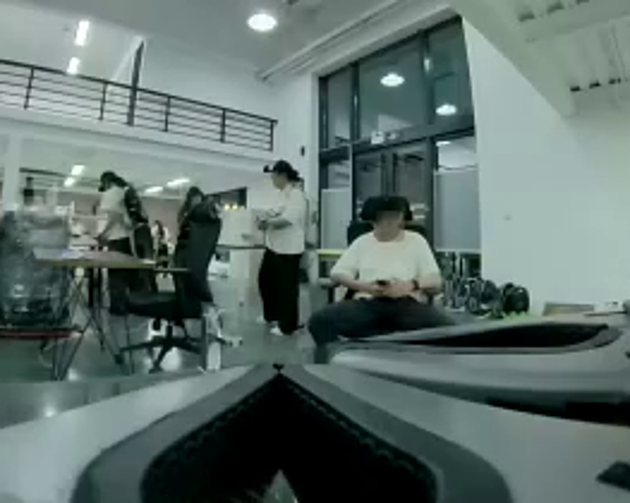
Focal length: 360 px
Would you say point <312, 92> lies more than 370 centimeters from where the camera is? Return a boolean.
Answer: True
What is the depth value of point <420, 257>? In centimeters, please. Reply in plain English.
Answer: The range from the camera to point <420, 257> is 204.7 centimeters.
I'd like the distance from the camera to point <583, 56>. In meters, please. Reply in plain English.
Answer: The z-distance from the camera to point <583, 56> is 2.814 meters.
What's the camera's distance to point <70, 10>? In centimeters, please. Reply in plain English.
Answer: Measured from the camera, point <70, 10> is 471.0 centimeters away.
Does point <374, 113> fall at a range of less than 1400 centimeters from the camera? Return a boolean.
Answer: True
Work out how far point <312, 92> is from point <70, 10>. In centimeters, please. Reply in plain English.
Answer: A straight line from point <312, 92> to point <70, 10> would be 506.3 centimeters long.
